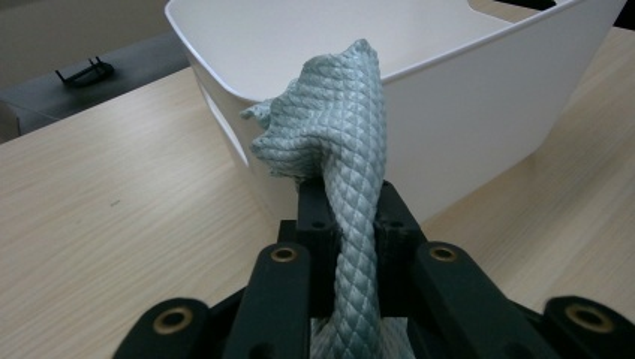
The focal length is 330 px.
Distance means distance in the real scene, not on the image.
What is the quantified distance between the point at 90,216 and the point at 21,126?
70.95 inches

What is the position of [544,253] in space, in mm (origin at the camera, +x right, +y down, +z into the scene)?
(157, 51, 223)

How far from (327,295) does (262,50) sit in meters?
0.269

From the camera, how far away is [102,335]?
0.215 m

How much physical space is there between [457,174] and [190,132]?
278mm

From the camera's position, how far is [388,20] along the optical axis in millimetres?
326

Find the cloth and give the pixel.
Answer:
(337,126)

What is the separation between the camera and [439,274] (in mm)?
64

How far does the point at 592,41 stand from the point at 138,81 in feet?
6.522

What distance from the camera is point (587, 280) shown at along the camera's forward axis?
208 millimetres

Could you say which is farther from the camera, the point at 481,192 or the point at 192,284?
the point at 481,192

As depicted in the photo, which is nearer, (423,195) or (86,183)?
(423,195)

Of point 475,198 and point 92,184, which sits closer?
point 475,198

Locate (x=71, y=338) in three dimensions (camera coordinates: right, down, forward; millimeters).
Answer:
(-166, 107, 217)

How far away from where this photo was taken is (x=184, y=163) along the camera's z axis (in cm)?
32.6

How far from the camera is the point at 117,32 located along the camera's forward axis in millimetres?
1313

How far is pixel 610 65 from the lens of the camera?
36.6 cm

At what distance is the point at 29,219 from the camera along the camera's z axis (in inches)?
11.69
